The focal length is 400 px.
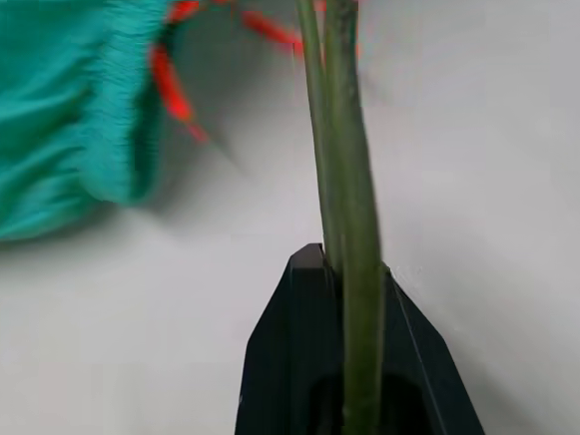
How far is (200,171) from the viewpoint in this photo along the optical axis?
166 millimetres

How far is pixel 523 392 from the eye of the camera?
0.458ft

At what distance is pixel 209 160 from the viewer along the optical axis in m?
0.167

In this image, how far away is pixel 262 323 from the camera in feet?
0.223

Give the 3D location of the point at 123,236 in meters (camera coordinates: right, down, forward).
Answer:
(-0.067, 0.008, 0.159)

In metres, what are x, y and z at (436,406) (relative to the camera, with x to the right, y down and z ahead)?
(0.022, 0.028, 0.058)

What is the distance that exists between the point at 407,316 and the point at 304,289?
0.061 ft

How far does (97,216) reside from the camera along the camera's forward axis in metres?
0.160

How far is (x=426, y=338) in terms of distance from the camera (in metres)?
0.067

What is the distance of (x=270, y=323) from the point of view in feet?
0.221

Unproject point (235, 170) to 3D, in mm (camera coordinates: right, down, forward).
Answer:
(-23, -20, 166)

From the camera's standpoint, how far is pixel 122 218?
0.160 m

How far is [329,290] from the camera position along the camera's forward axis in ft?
0.235
